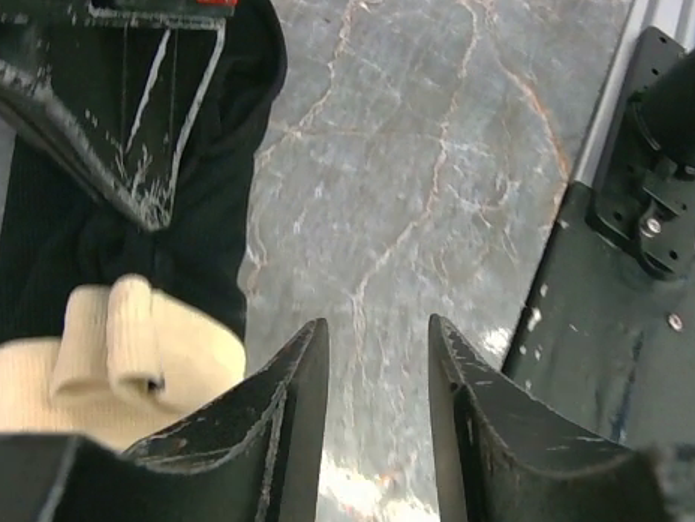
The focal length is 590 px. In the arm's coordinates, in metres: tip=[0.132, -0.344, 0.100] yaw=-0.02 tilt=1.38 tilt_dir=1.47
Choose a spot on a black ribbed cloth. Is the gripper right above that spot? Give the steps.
Black ribbed cloth: pixel (65, 242)
Where the gripper would land: (295, 413)
Gap right in the image ≈ -0.088 m
Gap up in the image ≈ 0.045 m
Image right, in the arm's axes = (cos(yaw), sin(yaw)) = (cos(-0.02), sin(-0.02)) = (1.000, -0.020)
Image up, in the arm's axes = (-sin(yaw), cos(yaw)) = (0.020, 1.000)
Move = gap right × image right + gap up × image up = -0.088 × (1.000, -0.020) + 0.045 × (0.020, 1.000) = (-0.087, 0.047) m
Goal = tip + move = (0.132, -0.344) + (-0.087, 0.047) = (0.045, -0.297) m
Length of the move = √((-0.087)² + 0.047²) = 0.099 m
Lined up (within 0.02 m)? 0.099 ≥ 0.02, so no
